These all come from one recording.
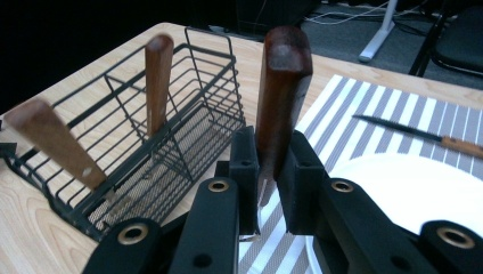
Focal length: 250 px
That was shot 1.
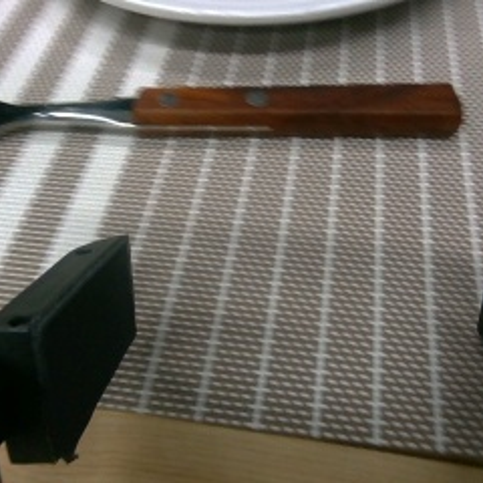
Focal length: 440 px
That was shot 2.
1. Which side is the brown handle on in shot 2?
Right.
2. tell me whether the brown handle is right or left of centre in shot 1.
Left.
